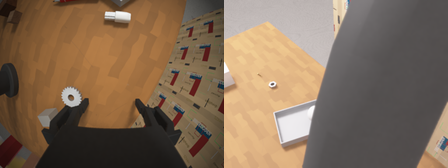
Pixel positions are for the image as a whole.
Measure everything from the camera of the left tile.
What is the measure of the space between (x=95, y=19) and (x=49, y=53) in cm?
9.9

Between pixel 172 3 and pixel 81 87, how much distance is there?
24.0 centimetres

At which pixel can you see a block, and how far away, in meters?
(47, 116), 0.131 meters

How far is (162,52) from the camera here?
0.136 m

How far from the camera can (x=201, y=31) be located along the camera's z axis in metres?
0.353

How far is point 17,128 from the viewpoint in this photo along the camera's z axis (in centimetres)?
18.9

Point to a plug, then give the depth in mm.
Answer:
[118, 16], 112 mm

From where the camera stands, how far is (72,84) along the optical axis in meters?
0.149

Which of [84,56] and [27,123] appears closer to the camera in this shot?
[84,56]

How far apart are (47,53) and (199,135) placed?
1.794 ft

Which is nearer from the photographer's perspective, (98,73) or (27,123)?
(98,73)

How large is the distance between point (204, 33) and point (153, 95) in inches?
24.86

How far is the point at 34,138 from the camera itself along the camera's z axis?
192 mm

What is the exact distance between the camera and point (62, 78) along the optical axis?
14.7 cm

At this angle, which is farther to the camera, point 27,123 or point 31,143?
point 31,143

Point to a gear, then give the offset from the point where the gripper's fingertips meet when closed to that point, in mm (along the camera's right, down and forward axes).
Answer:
[75,93], offset (-60, -12, -3)

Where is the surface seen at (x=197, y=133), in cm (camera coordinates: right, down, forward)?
(35.6, 20.6, 23.9)

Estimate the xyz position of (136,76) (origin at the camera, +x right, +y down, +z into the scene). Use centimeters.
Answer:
(3.9, -1.2, 14.6)

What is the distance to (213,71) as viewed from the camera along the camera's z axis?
0.251m

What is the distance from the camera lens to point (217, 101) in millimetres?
201
